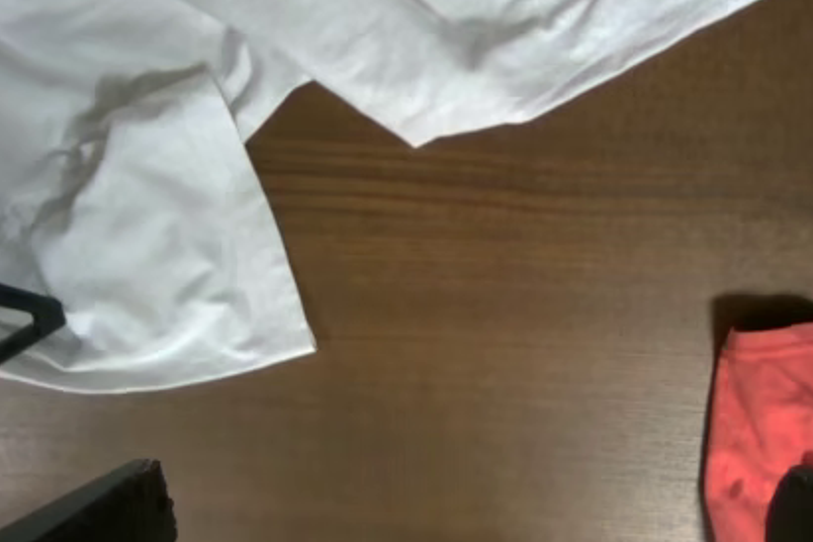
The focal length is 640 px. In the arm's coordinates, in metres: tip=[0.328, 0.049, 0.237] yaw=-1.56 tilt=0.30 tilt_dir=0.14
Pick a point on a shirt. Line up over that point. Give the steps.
Shirt: pixel (78, 105)
Where the gripper would land: (488, 263)
Offset right in the picture ≈ -0.221 m
Offset up in the picture ≈ 0.082 m
Picture right, in the arm's axes = (cos(yaw), sin(yaw)) = (cos(-1.56), sin(-1.56)) = (0.011, -1.000)
Picture up, in the arm's axes = (-sin(yaw), cos(yaw)) = (1.000, 0.011)
Move = offset right · picture right + offset up · picture up = -0.221 · (0.011, -1.000) + 0.082 · (1.000, 0.011) = (0.080, 0.222) m
New position = tip + move = (0.328, 0.049) + (0.080, 0.222) = (0.408, 0.271) m
Length of the move = √(0.080² + 0.222²) = 0.236 m
Lined up before the move (within 0.02 m)? 0.236 ≥ 0.02, so no
